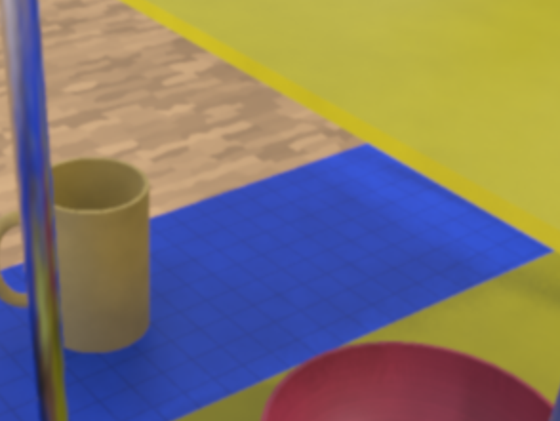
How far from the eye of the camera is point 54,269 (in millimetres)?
469

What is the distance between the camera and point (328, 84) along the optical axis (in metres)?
0.27

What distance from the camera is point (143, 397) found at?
61.6 cm

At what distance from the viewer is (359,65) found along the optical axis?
288 millimetres

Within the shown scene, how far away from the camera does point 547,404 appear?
540mm

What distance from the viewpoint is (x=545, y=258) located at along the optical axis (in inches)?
31.14

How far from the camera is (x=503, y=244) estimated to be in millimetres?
815

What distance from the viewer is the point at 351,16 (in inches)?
12.77

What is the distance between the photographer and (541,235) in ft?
0.72
